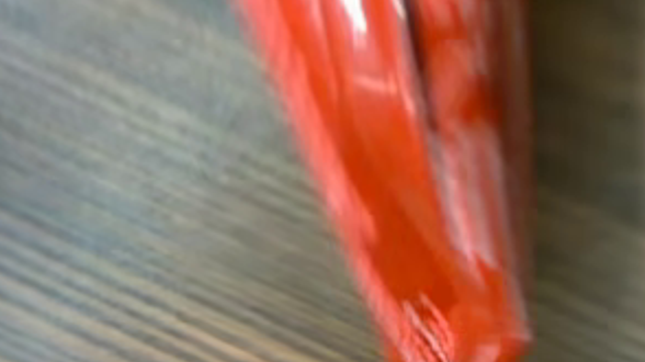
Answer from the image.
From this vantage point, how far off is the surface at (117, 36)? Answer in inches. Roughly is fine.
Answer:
4
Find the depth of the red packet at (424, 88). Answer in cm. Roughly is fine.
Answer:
7
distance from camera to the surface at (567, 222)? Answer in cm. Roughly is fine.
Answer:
8
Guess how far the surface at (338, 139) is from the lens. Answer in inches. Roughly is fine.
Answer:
3
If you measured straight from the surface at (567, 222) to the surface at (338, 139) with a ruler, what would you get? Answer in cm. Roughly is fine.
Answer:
3
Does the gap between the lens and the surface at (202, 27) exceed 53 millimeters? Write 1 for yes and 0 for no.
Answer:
1
